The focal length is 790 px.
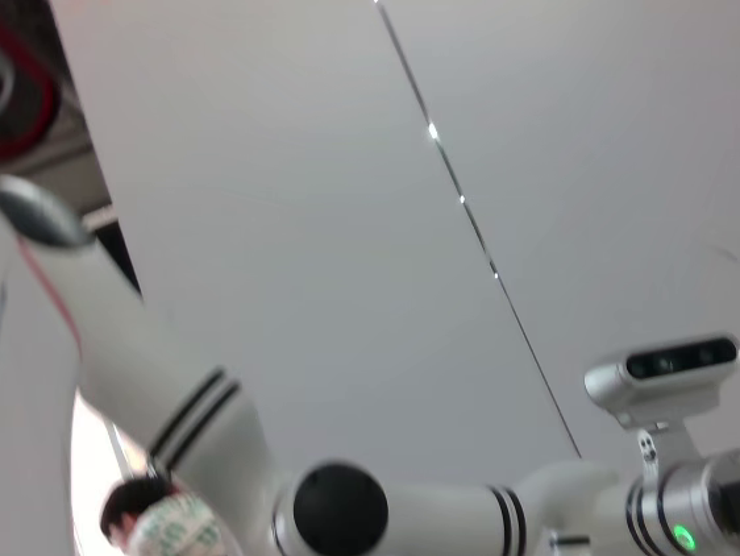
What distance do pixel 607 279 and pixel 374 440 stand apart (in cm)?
31.5

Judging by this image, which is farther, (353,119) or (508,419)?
(353,119)

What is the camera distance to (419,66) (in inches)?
38.91

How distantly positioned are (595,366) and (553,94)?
568mm

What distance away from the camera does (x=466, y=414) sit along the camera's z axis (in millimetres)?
867

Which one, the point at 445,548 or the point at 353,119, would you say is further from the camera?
the point at 353,119

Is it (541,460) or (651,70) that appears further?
(651,70)

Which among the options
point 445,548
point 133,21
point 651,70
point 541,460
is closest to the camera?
point 445,548

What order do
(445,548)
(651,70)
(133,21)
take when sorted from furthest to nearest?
(133,21), (651,70), (445,548)

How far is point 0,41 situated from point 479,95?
2.362 feet

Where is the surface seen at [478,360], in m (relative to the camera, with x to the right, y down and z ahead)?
(0.121, 0.092, 0.880)

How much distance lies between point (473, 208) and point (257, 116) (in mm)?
294

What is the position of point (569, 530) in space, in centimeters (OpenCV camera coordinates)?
(12.7, 16.1, 50.7)

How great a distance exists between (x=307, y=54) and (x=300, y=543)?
705 mm

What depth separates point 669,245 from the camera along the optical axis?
88.6 centimetres

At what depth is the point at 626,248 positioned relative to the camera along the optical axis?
2.923 feet

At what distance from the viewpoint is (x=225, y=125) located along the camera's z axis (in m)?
0.996

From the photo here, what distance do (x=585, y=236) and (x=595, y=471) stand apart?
0.437m

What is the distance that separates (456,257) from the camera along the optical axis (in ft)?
2.996

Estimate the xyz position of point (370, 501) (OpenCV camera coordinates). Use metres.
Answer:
(0.000, 0.130, 0.465)

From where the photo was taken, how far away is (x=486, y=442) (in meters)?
0.858

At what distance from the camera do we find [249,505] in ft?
1.624

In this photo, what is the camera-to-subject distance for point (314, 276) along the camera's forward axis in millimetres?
930
